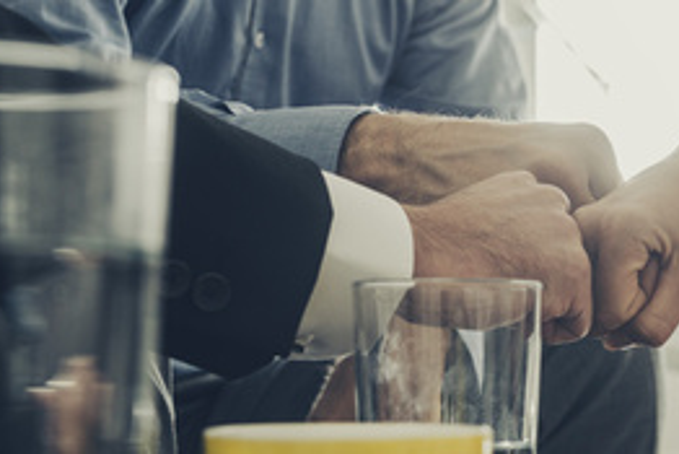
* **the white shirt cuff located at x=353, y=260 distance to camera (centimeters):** 135.8
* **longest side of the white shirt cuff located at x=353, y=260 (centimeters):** 10.0
